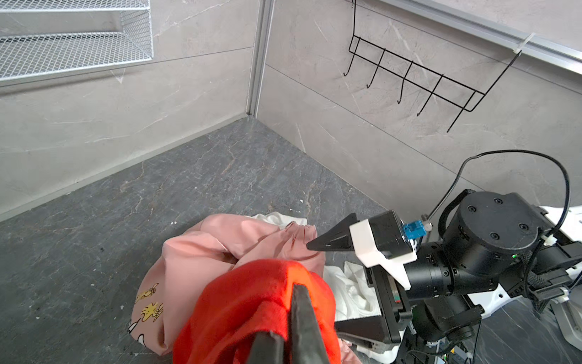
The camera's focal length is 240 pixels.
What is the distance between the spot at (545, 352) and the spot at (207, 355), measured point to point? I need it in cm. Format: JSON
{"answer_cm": 81.7}

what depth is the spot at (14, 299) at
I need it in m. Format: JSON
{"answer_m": 0.397}

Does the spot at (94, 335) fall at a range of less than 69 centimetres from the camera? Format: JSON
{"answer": true}

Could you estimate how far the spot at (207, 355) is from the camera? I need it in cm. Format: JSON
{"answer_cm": 9.5}

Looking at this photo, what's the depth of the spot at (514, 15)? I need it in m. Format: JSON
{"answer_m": 0.448}

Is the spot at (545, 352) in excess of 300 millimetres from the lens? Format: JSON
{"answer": true}

